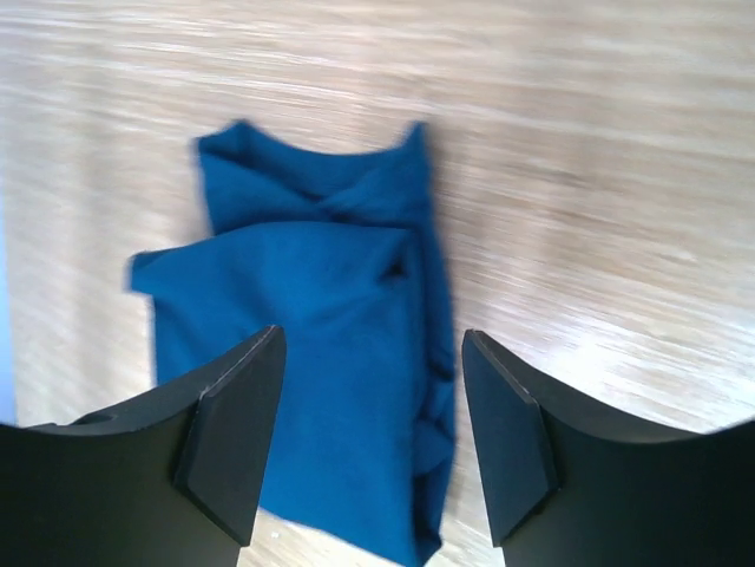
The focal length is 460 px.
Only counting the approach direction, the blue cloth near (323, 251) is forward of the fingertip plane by 86 millimeters.
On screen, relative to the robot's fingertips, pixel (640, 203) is higher.
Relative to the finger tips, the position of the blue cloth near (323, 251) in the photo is higher.
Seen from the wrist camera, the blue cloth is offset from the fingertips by 27 millimeters left.
